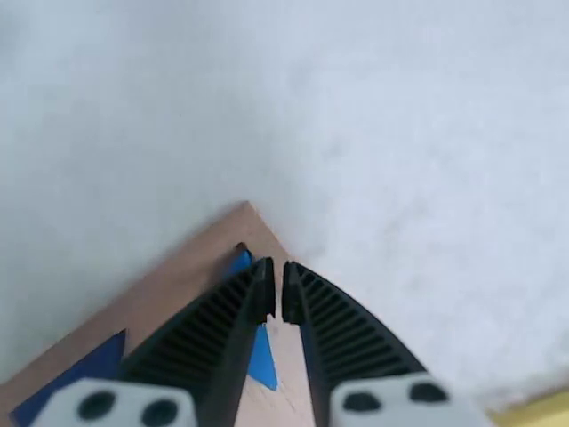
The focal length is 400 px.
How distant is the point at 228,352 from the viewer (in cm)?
9.3

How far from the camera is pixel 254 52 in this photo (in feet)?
0.505

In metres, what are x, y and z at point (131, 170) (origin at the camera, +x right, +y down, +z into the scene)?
(-0.057, -0.014, 0.155)

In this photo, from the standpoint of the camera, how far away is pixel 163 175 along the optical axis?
6.08 inches

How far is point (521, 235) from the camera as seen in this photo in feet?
0.496

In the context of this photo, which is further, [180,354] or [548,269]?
[548,269]

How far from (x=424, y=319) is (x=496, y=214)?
4.8 cm

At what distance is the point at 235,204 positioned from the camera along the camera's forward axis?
15.4 cm

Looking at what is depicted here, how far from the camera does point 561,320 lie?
0.497ft

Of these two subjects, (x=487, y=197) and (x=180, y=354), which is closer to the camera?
(x=180, y=354)

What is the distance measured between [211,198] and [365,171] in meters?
0.060

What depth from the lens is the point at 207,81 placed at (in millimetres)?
154

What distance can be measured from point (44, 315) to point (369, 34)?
164 millimetres

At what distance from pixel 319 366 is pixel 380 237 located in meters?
0.076

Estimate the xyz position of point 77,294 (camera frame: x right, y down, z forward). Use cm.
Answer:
(-7.7, 3.3, 15.6)

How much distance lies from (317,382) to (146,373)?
3.6 centimetres

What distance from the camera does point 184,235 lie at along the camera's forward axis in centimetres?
15.5

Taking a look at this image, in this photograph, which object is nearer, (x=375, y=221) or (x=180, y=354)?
(x=180, y=354)

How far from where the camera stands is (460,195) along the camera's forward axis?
15.2 centimetres

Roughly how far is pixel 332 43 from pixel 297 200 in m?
0.061

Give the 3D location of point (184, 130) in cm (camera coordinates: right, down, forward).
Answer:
(-3.6, -3.0, 15.4)
